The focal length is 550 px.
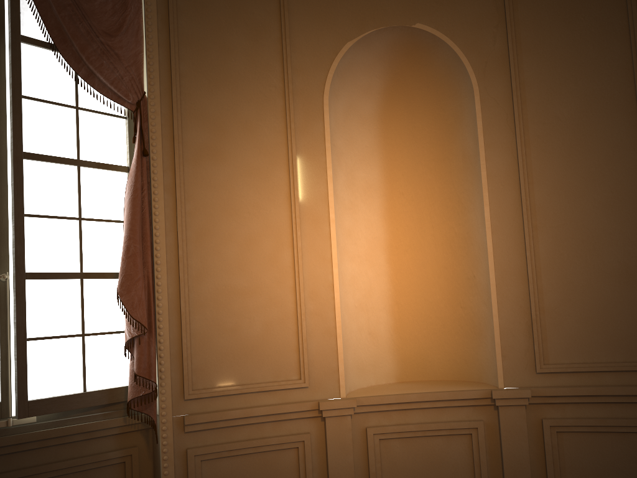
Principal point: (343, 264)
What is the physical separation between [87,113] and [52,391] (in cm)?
152

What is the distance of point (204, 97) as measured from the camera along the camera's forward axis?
321cm

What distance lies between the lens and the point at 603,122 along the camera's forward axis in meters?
3.18

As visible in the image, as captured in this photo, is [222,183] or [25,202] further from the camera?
[222,183]

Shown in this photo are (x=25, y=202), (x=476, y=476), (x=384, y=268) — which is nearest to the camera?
(x=25, y=202)

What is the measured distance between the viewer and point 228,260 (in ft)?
10.4

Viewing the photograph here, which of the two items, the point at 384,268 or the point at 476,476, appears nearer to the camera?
the point at 476,476

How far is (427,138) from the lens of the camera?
379 cm

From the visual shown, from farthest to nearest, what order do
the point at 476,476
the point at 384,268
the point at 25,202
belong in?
1. the point at 384,268
2. the point at 476,476
3. the point at 25,202

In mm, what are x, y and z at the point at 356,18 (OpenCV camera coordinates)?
(80, -1529, 3437)

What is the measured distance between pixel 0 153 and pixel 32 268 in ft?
2.04

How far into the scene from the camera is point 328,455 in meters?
3.16

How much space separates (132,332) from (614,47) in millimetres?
3130

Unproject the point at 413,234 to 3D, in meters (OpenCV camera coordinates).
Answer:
(0.48, -0.20, 3.79)

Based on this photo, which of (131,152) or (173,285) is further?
(131,152)

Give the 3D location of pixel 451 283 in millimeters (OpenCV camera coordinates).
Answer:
(713, 126, 3665)

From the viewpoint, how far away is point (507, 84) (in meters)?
3.34

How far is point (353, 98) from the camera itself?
3.72 m

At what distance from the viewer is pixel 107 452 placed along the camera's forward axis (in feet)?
9.89

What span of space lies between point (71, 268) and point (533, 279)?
2582 millimetres

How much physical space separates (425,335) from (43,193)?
8.02ft

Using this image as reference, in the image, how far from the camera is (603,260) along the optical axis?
10.3ft

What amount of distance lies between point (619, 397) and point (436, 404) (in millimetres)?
1006
